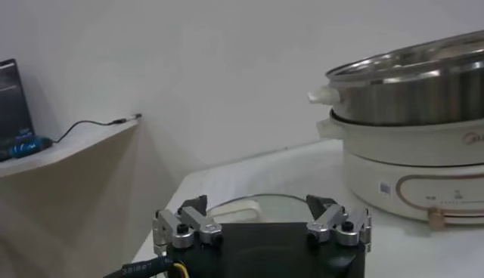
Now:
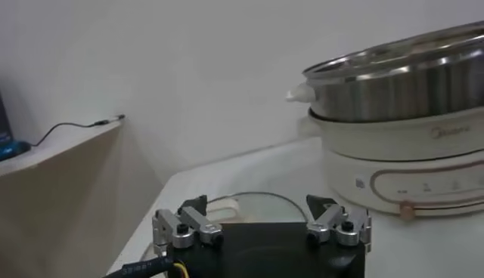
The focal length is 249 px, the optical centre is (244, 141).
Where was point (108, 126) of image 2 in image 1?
[125, 125]
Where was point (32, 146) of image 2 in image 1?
[53, 142]
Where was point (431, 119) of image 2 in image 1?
[466, 124]
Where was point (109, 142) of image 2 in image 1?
[125, 140]
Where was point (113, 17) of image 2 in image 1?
[134, 18]
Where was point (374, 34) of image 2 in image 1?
[395, 37]
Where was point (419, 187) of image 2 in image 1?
[449, 194]
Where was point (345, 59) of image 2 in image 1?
[369, 61]
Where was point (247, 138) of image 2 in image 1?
[262, 140]
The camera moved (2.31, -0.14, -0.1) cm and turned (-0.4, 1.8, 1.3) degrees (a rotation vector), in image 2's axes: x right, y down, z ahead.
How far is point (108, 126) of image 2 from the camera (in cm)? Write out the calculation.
Match in image 1: (125, 125)
Lens distortion: small
Corrected for the turn = (125, 125) rotated by (0.4, -1.8, -1.3) degrees = (115, 126)
Disparity in x = 115 - 108 = 7 px, too small to triangulate
Estimated depth: about 68.2 cm
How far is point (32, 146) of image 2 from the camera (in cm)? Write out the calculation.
Match in image 1: (53, 142)
Lens distortion: small
Corrected for the turn = (53, 142) rotated by (0.4, -1.8, -1.3) degrees = (40, 145)
Disparity in x = 40 - 32 = 8 px, too small to triangulate
Estimated depth: about 60.5 cm
